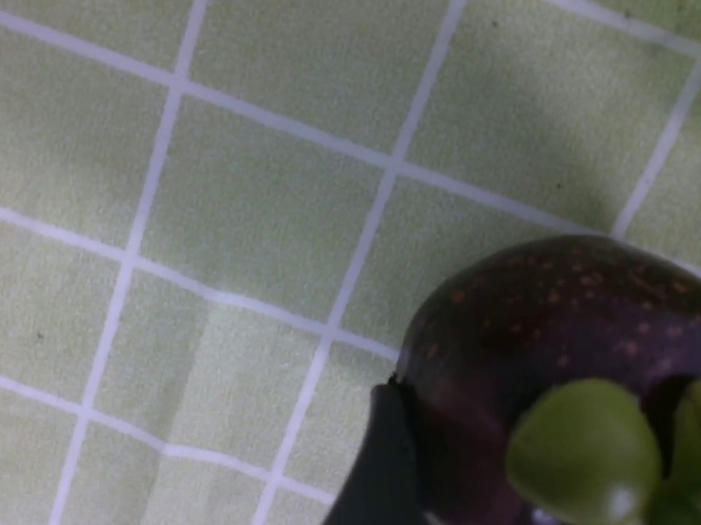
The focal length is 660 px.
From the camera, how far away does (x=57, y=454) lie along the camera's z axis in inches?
6.23

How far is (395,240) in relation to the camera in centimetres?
14.2

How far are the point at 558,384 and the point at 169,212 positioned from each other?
0.288ft

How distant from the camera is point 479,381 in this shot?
0.329 feet

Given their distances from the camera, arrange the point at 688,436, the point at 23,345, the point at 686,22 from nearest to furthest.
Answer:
the point at 688,436 < the point at 686,22 < the point at 23,345

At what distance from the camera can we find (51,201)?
14.3cm

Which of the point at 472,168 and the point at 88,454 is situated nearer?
the point at 472,168

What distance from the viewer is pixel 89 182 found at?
14.2 cm

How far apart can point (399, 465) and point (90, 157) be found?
0.311ft

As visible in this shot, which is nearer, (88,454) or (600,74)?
(600,74)

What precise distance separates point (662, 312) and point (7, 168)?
130 mm

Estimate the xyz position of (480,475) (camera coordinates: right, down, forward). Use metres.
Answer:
(0.019, 0.031, 0.098)

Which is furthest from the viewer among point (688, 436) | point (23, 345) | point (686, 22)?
point (23, 345)

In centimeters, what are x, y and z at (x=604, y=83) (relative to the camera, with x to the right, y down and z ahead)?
(4.9, -3.5, 13.2)

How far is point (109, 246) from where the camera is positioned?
0.145 m

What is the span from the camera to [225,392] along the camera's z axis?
5.99 inches

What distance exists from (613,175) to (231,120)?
7.8cm

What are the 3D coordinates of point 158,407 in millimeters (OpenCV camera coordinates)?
(-45, 34, 154)

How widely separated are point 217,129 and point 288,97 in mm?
16

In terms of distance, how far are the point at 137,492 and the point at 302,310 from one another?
0.063 m

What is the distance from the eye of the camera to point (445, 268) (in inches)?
5.62

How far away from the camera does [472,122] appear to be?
0.444ft

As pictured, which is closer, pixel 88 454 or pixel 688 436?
pixel 688 436
